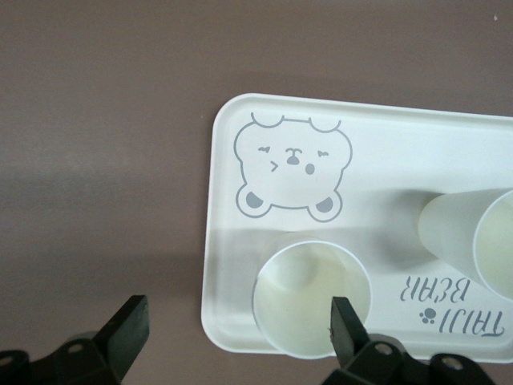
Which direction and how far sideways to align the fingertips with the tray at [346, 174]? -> right 8.7 cm
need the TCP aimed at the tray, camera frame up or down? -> up
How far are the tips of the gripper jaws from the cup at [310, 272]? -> approximately 12.4 cm
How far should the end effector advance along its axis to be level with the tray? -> approximately 11.5 cm
